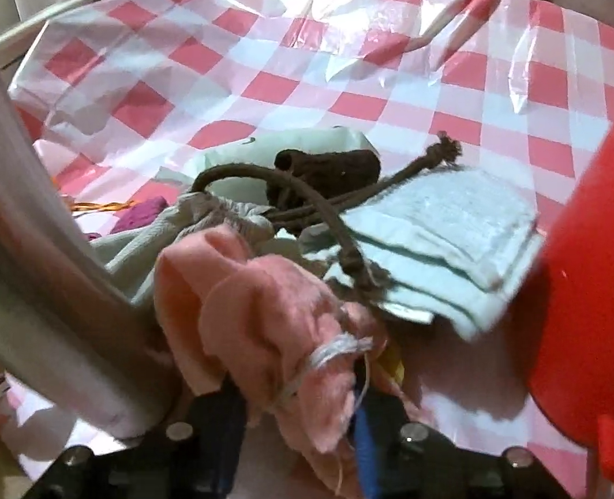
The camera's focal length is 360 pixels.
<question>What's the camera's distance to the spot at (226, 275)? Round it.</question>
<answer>around 0.10 metres</answer>
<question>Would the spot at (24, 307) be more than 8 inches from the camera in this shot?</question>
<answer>no</answer>
